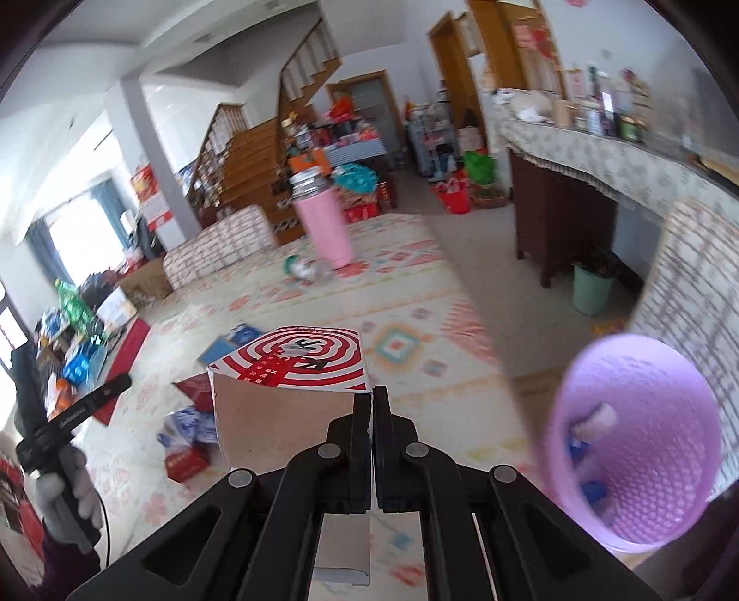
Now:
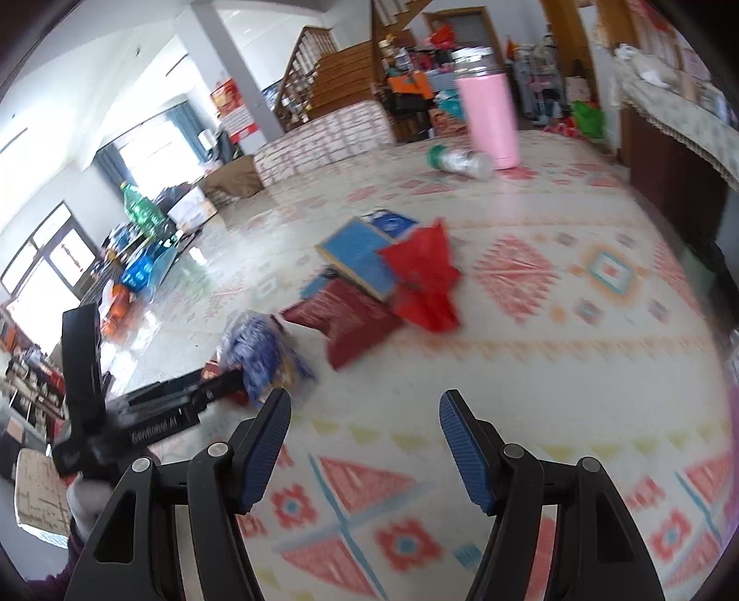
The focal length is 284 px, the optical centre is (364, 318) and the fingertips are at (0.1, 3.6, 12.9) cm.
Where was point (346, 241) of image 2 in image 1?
[214, 356]
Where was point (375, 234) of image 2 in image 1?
[231, 348]
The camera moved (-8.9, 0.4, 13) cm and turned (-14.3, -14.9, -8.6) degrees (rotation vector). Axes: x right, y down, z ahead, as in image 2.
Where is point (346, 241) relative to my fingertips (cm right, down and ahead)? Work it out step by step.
Match in image 1: (214, 356)
Lens distortion: too large to triangulate
Depth ≈ 25.0 cm
Right of the camera ≈ -1.6 cm
Down from the camera ≈ -7.0 cm
From the fingertips = (right, down, depth) - fingertips = (-1.6, -7.0, 25.0) - (0.1, 3.6, 12.9) = (-1.7, -10.6, 12.1) cm
Would closing now pinch that exact spot? no
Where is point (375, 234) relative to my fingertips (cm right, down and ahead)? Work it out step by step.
Match in image 1: (231, 348)
Lens distortion: too large to triangulate
Depth ≈ 25.0 cm
Right of the camera ≈ 1.0 cm
Down from the camera ≈ -7.7 cm
From the fingertips = (right, down, depth) - fingertips = (1.0, -7.7, 25.0) - (0.1, 3.6, 12.9) = (0.9, -11.3, 12.1) cm
Would closing now pinch that exact spot? no
